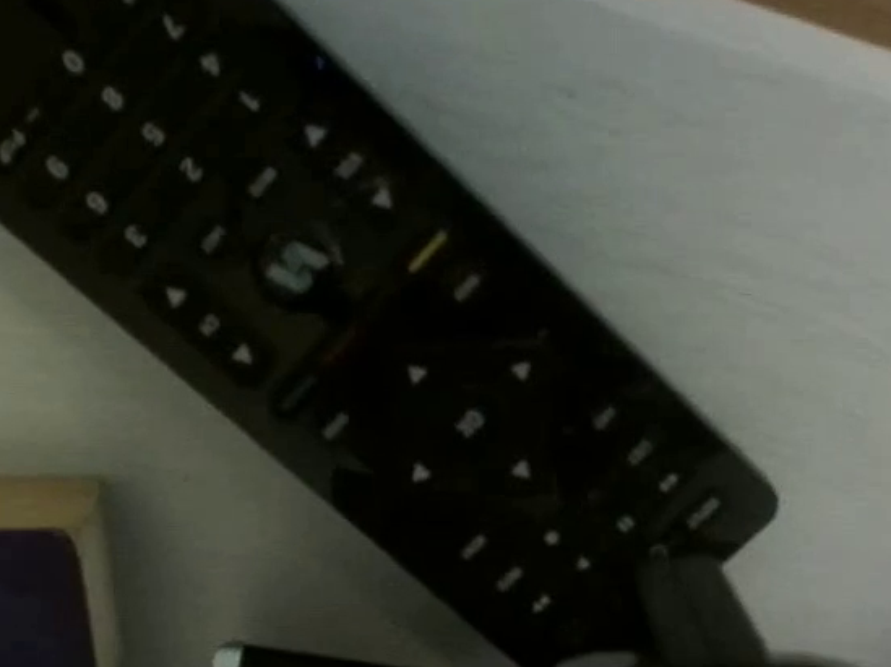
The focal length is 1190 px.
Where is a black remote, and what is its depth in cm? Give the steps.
Position in the image: (67, 49)
Edges: (199, 388), (413, 140)
Span in the image = √((413 - 199)² + (388 - 140)²) = 328 px
Actual span ≈ 5.3 cm
Distance = focal length × actual span / span in the image = 1190 × 5.3 / 328 = 19.2 cm
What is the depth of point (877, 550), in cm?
23.7
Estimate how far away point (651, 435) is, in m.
0.200
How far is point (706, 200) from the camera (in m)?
0.213
